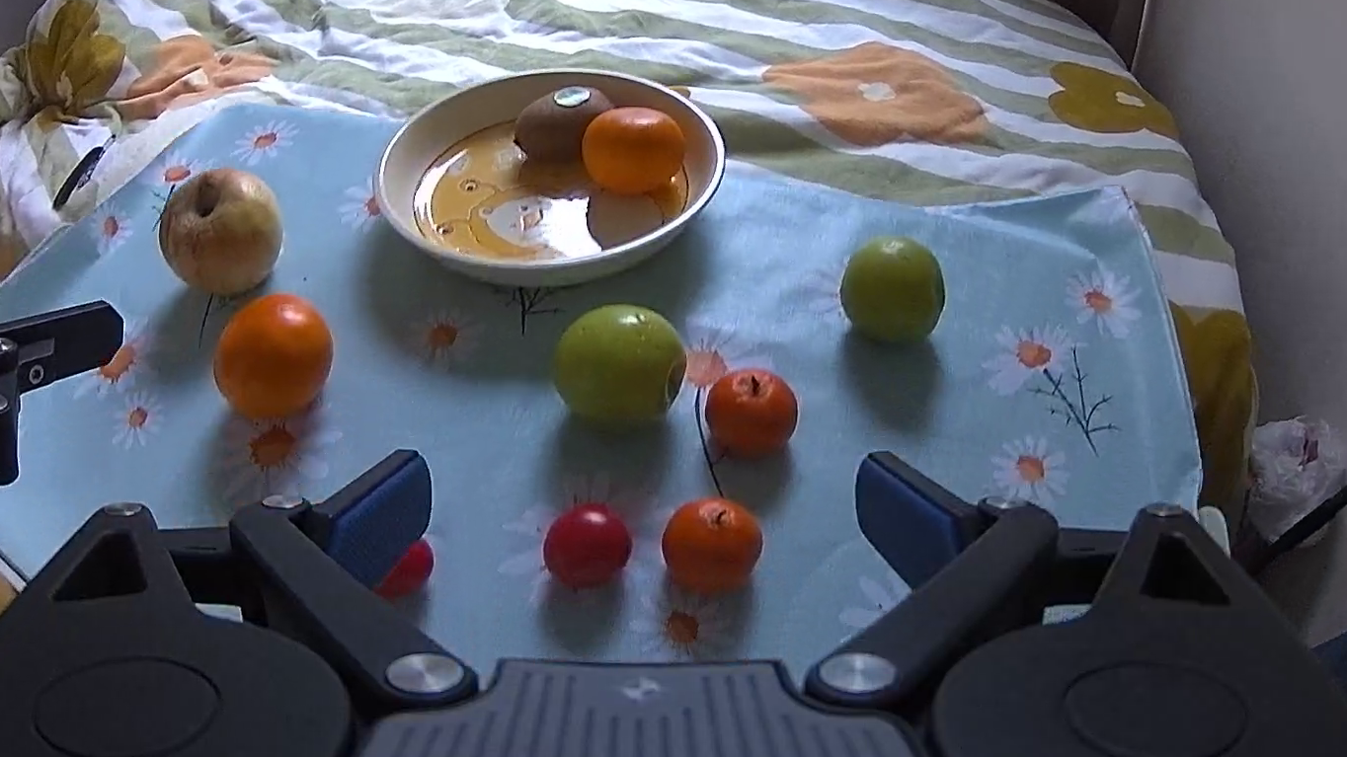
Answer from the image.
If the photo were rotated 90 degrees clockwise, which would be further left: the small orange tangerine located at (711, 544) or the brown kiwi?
the small orange tangerine
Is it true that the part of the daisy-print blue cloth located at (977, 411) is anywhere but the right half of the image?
no
